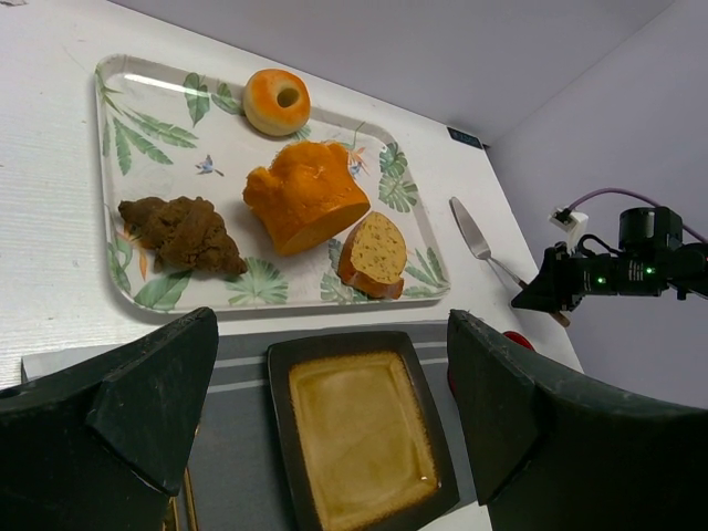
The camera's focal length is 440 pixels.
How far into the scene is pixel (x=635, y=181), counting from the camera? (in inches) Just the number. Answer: 30.5
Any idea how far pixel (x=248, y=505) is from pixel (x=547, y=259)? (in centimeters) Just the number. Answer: 52.9
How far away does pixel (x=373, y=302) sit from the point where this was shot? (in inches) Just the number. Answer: 20.8
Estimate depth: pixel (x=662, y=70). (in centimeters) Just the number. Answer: 74.8
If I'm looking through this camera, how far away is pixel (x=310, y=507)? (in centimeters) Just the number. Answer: 36.2
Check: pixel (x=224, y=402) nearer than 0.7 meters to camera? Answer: Yes
